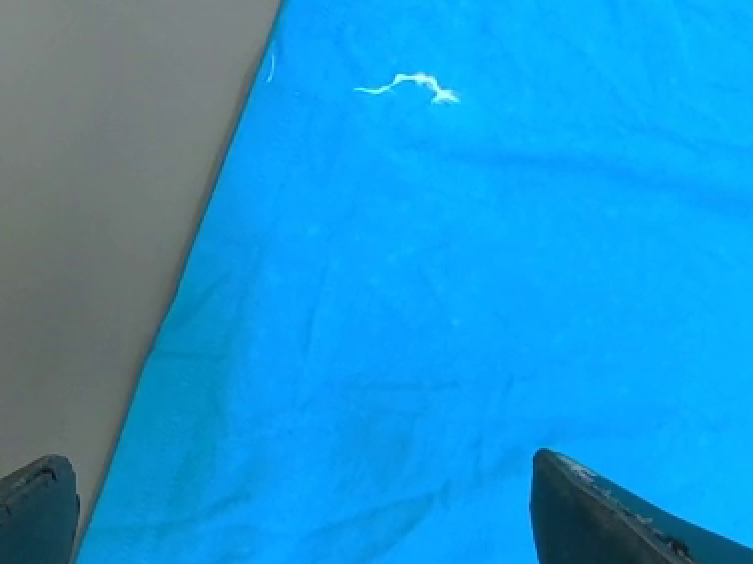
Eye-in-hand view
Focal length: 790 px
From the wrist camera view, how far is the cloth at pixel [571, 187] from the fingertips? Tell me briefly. About 6.7 inches.
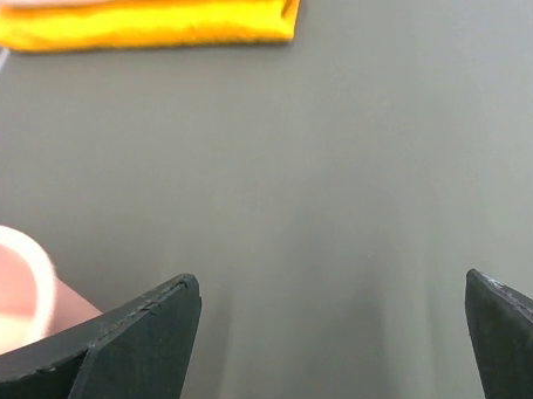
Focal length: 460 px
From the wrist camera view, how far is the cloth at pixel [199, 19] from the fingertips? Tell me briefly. About 7.6 inches.
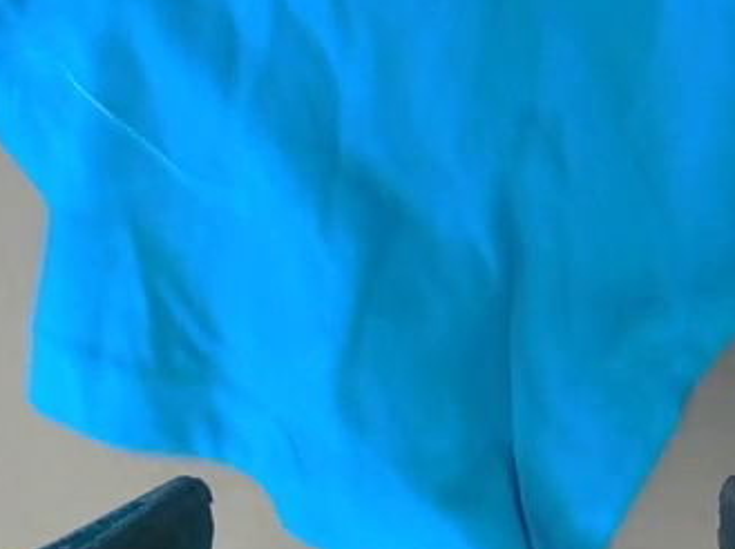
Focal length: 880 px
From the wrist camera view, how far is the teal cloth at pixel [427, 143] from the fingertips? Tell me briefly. About 2.8 inches.
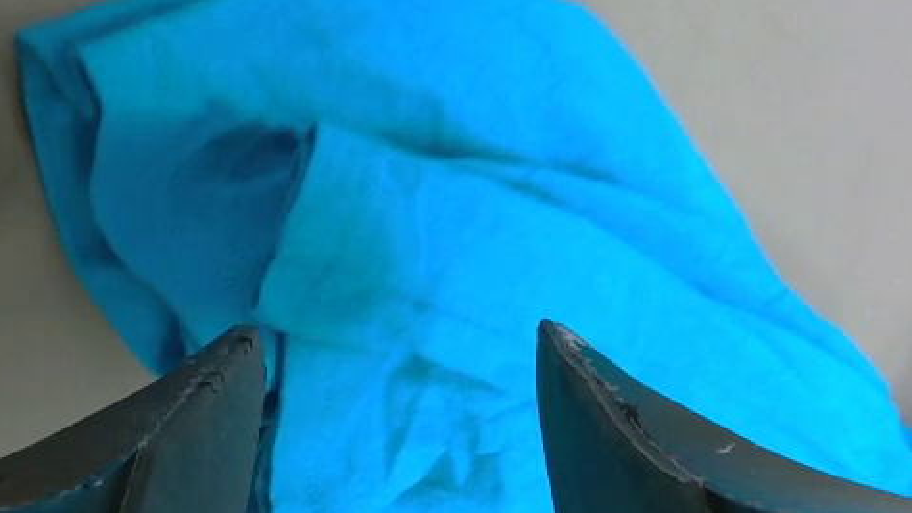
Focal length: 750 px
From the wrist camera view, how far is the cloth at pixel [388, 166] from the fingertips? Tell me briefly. About 2.1 inches.
